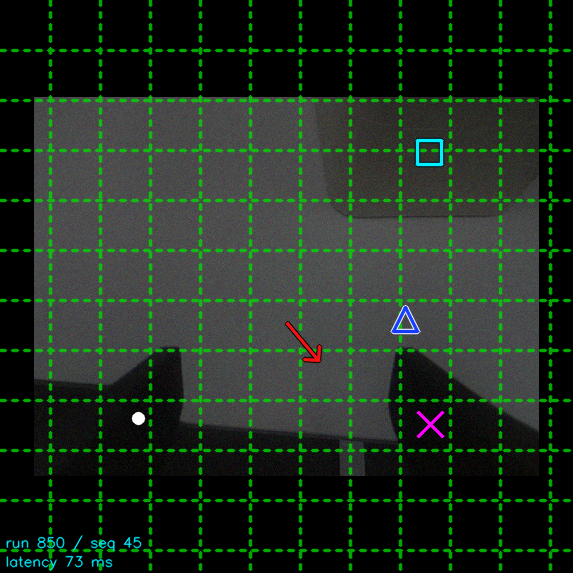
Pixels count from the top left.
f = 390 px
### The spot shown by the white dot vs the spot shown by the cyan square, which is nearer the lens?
the spot shown by the white dot

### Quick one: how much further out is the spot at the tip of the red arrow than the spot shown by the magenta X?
26.2 cm

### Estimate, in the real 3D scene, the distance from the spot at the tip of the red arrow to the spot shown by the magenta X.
26.5 cm

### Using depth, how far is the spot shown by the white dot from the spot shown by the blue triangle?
32.9 cm

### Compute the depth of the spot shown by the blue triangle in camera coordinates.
38.2 cm

